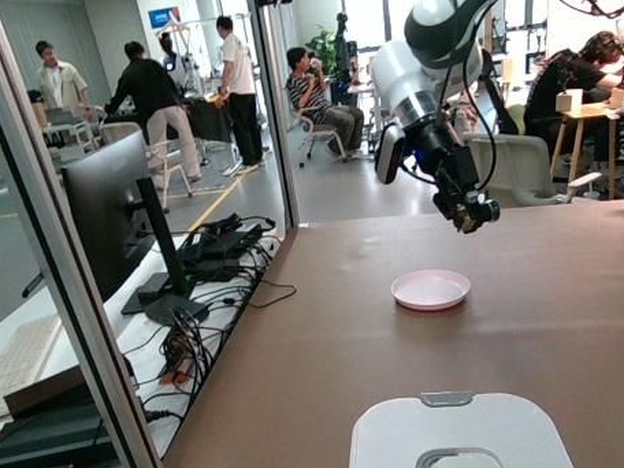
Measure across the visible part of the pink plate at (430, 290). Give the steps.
Physical size ≈ 17.8 cm
Edge pixels: (392, 290), (470, 290)
Size in the image = 470 − 392 = 78 px
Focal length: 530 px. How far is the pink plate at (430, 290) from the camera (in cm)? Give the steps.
Distance = focal length × physical size ÷ size in the image = 530 × 17.8 ÷ 78 = 120.9 cm
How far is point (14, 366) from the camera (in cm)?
132.2
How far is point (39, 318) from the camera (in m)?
1.576
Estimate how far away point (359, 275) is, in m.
1.417
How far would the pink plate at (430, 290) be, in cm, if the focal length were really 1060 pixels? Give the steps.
Distance = focal length × physical size ÷ size in the image = 1060 × 17.8 ÷ 78 = 241.9 cm
